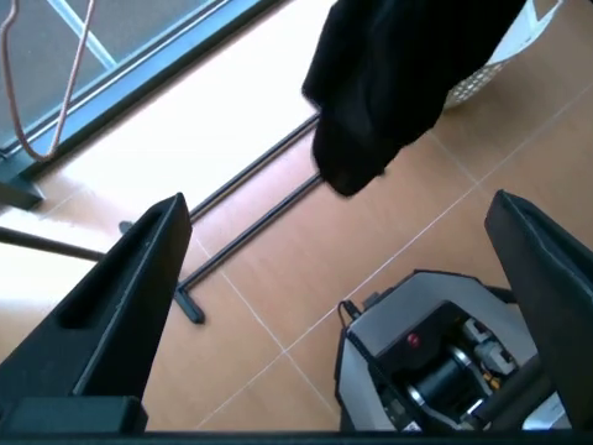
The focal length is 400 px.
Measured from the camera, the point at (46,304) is one hundred twenty-four centimetres away.
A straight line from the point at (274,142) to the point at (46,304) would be eighty-six centimetres long.
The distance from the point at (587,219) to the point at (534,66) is fifty-four centimetres.
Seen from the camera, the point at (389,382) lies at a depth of ninety-four centimetres.
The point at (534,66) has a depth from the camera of one hundred thirty-two centimetres.
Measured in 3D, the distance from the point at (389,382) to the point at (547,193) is eighty-one centimetres.
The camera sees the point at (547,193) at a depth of one hundred twenty-five centimetres.
